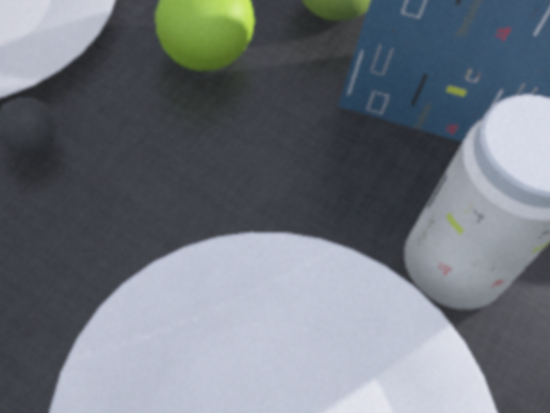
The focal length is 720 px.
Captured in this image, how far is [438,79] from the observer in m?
0.533

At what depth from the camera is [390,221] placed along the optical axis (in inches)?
21.07

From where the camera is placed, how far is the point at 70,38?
1.883 ft

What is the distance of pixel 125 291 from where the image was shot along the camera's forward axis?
45.8cm

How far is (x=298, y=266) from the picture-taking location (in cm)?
48.9

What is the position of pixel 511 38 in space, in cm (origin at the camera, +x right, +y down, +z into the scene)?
(15.3, -10.9, 48.6)

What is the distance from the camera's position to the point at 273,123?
1.869 feet

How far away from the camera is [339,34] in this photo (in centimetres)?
62.7

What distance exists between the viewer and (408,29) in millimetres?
503

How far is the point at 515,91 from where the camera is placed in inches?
20.60
